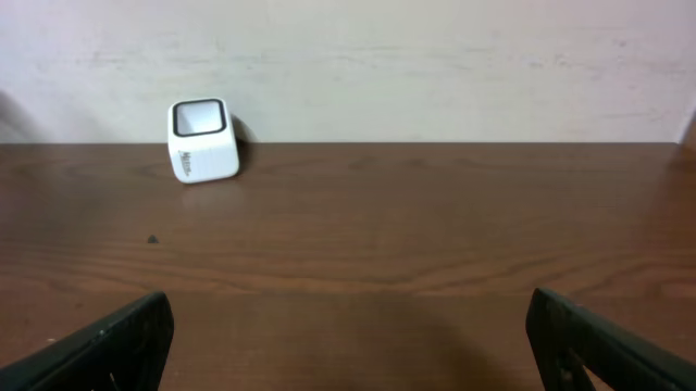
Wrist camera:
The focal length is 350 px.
**Question:** Of the two, pixel (558, 37) and pixel (165, 116), which is closest to the camera?
**Answer:** pixel (558, 37)

**Question:** So how far away from us is pixel (495, 33) in this picture? (in cm) Number only.
**Answer:** 51.0

**Question:** Need depth of pixel (332, 241) from the camera. (in cm) Number only.
**Answer:** 37.9

